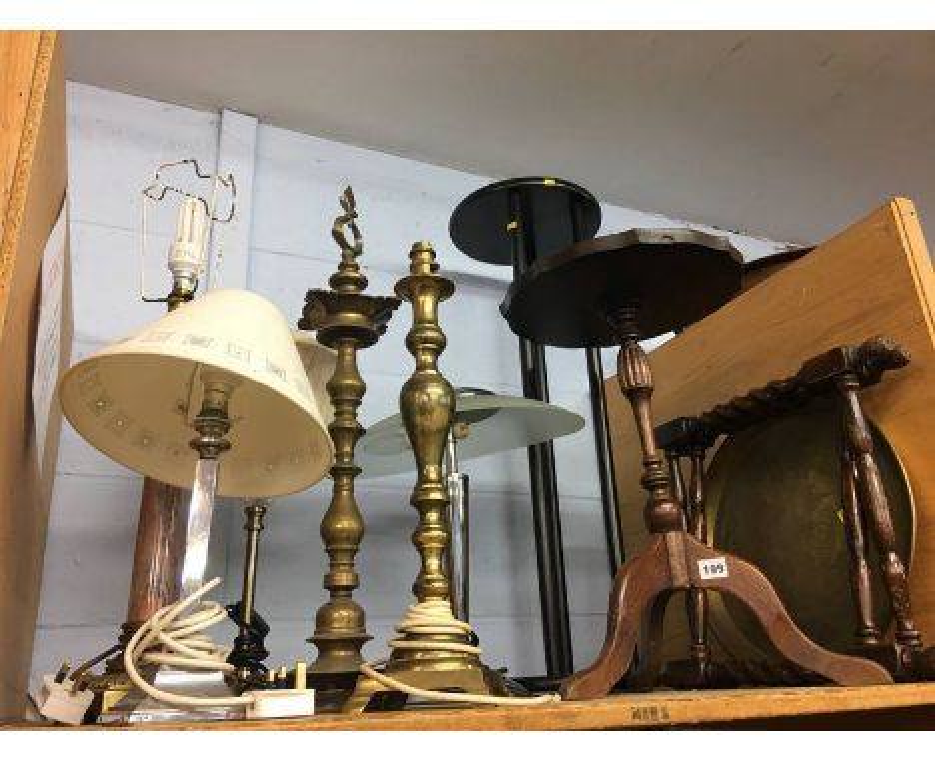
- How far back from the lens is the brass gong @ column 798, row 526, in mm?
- approx. 1429mm
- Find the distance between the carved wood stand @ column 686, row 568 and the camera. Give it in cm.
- approx. 123.6cm
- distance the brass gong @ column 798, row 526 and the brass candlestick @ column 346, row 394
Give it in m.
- approx. 0.521m
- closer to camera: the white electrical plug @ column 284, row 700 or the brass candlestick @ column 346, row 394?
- the white electrical plug
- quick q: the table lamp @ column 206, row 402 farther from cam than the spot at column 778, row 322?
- no
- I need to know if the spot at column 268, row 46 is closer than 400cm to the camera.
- yes
